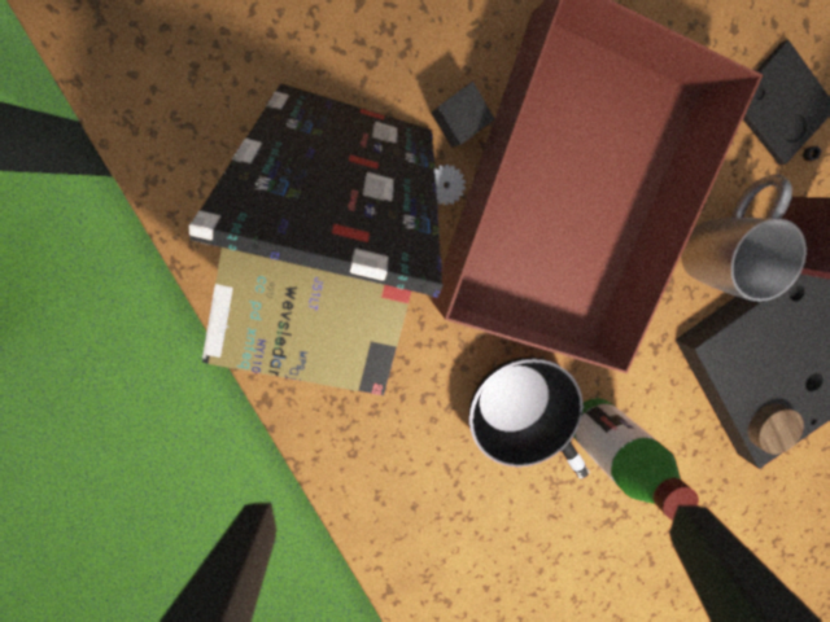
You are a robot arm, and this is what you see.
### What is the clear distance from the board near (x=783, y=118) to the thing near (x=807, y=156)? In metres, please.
0.01m.

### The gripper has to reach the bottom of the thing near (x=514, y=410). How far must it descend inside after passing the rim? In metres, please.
0.03m.

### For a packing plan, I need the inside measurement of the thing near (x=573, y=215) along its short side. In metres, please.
0.17m.

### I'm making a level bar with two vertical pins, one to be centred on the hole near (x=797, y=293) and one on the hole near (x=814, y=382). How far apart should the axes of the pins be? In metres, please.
0.11m.

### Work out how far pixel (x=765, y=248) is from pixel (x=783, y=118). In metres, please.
0.12m.

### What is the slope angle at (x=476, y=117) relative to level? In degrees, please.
0 deg.

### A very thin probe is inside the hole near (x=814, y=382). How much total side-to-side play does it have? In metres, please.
0.02m.

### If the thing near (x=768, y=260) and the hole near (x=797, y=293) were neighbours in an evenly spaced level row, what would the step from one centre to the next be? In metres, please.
0.09m.

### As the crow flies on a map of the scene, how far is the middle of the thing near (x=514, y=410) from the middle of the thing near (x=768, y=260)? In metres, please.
0.24m.

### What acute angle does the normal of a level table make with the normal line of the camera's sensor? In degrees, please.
17 deg.

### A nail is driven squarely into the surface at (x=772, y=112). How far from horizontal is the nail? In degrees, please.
90 deg.

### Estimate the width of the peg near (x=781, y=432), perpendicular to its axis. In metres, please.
0.05m.

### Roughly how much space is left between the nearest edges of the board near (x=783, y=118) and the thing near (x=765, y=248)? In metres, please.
0.04m.

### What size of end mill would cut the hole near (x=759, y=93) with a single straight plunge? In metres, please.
0.01m.

